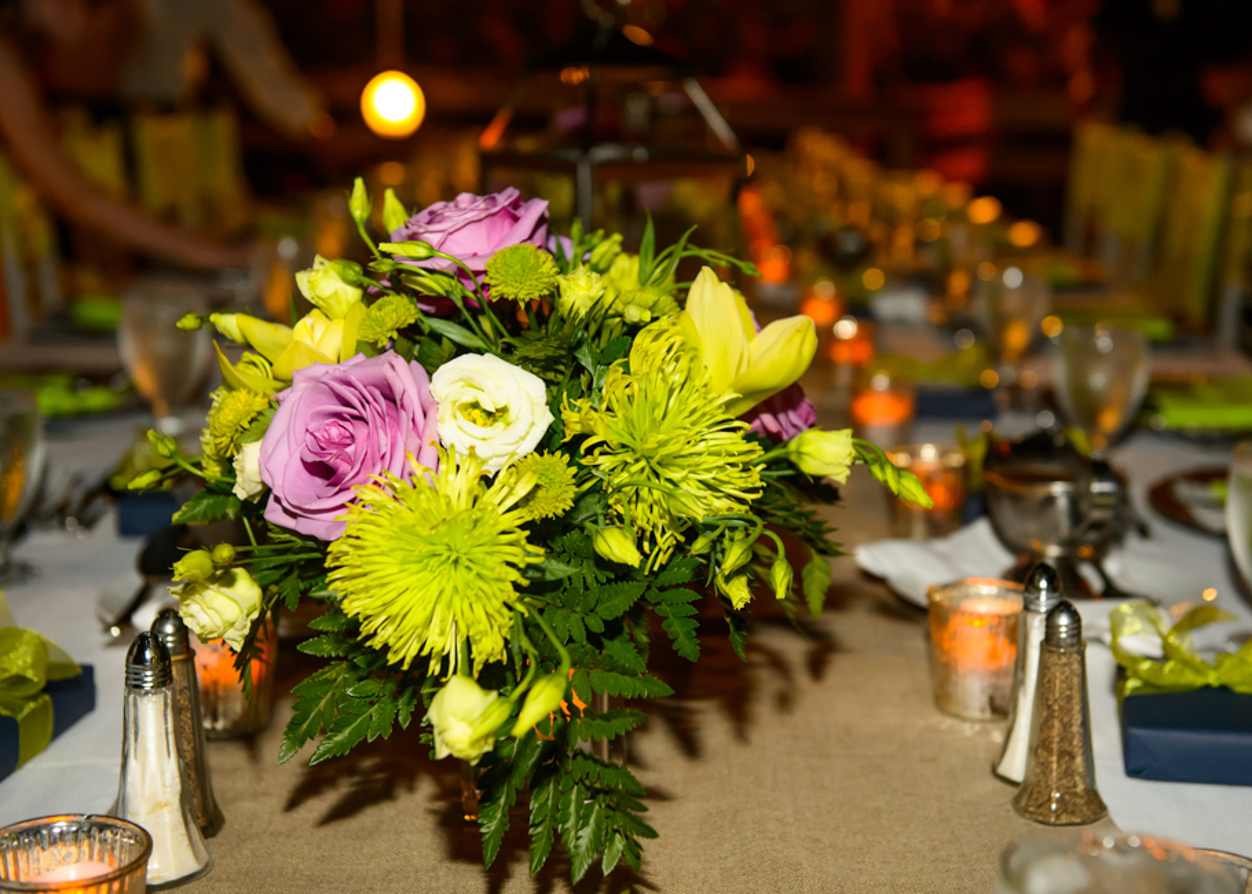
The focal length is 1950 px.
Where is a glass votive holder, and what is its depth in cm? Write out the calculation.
Position in the image: (1112, 864)
Edges: (1002, 861), (1236, 872)
Size in the image = sqrt((1236 - 1002)^2 + (872 - 861)^2) = 234 px
Real size ≈ 7.9 cm
Distance = focal length * real size / size in the image = 1950 * 7.9 / 234 = 65.8 cm
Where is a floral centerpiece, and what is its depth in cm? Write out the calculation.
Position in the image: (508, 494)
Edges: (178, 565), (871, 444)
Size in the image = sqrt((871 - 178)^2 + (565 - 444)^2) = 703 px
Real size ≈ 29.9 cm
Distance = focal length * real size / size in the image = 1950 * 29.9 / 703 = 82.9 cm
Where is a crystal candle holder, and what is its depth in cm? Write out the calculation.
Position in the image: (974, 647)
Edges: (972, 720), (976, 578)
Size in the image = sqrt((976 - 972)^2 + (720 - 578)^2) = 142 px
Real size ≈ 7.5 cm
Distance = focal length * real size / size in the image = 1950 * 7.5 / 142 = 103.0 cm
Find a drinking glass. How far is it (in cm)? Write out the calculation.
Position in the image: (164, 347)
Edges: (156, 279), (174, 436)
Size in the image = sqrt((174 - 156)^2 + (436 - 279)^2) = 158 px
Real size ≈ 12.1 cm
Distance = focal length * real size / size in the image = 1950 * 12.1 / 158 = 149.3 cm
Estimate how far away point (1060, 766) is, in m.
0.924
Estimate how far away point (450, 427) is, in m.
0.806
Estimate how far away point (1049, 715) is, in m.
0.922
